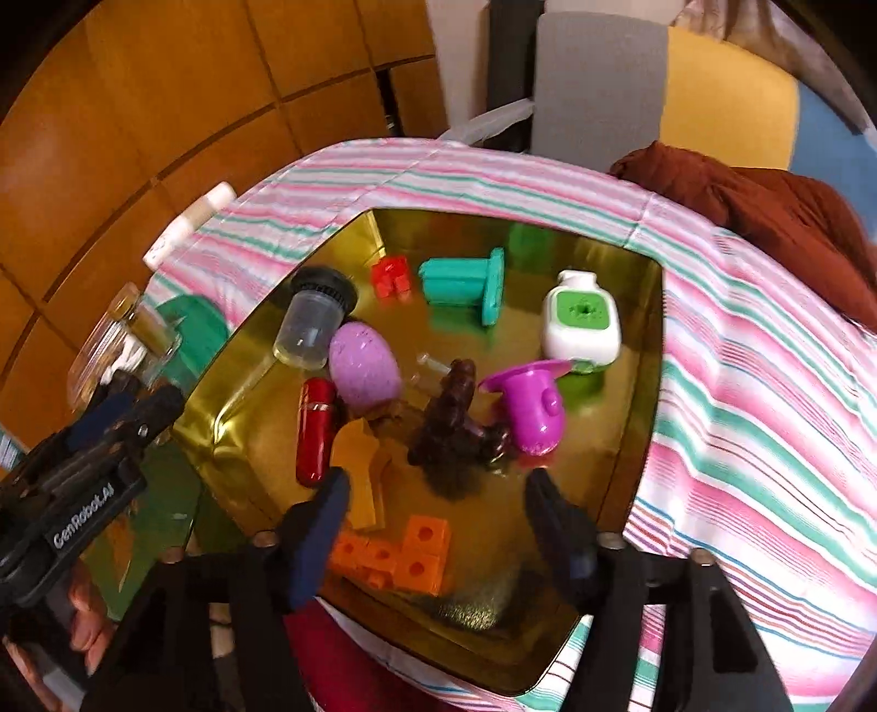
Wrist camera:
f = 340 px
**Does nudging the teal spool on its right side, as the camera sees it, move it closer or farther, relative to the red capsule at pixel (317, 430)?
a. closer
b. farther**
a.

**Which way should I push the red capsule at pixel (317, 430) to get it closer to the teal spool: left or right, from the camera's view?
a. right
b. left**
a.

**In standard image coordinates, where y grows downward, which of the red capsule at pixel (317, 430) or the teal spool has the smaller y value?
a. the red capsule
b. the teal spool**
b.

